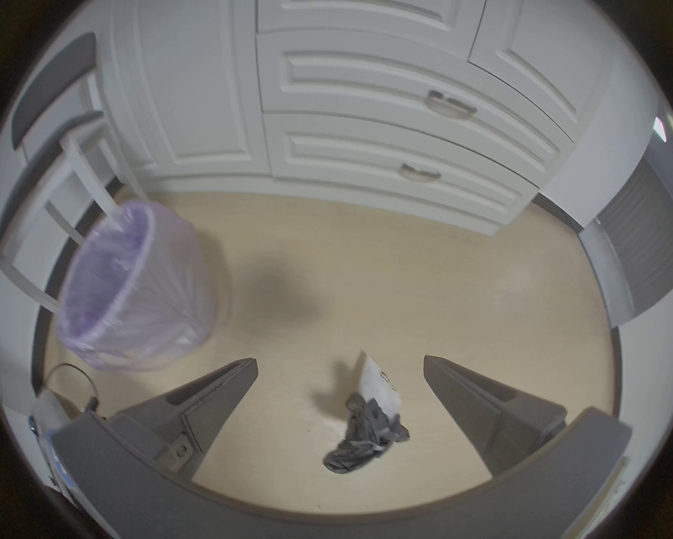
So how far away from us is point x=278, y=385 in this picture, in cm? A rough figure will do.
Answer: 29 centimetres or so.
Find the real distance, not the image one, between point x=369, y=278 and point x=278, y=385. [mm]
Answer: 297 millimetres
